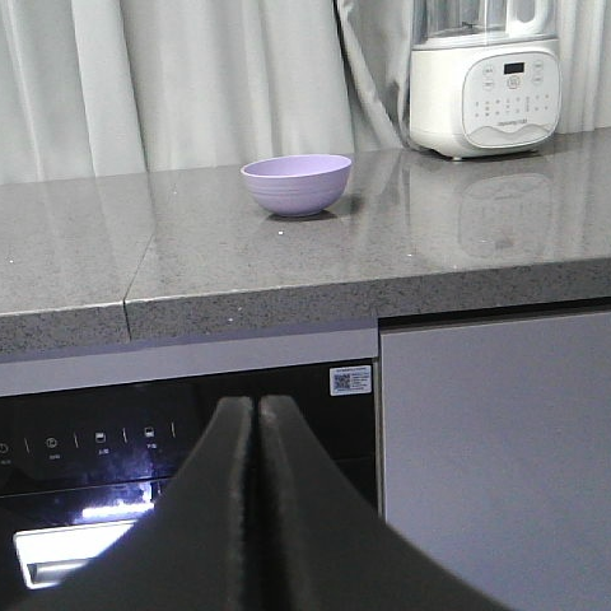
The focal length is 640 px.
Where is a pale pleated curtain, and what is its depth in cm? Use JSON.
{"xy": [107, 77], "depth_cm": 110.2}
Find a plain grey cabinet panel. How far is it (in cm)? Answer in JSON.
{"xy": [526, 434], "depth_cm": 64.3}
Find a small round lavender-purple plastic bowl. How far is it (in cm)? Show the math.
Pixel: (297, 185)
Edges: (248, 189), (347, 183)
Apparent size = √((347 - 248)² + (189 - 183)²) = 99 px
Physical size ≈ 11.7 cm
Distance = focal length × physical size / apparent size = 640 × 11.7 / 99 = 75.6 cm
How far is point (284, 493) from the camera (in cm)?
8.6
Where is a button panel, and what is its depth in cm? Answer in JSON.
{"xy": [484, 77], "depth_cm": 92.3}
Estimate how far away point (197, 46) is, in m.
1.109
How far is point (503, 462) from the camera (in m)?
0.655
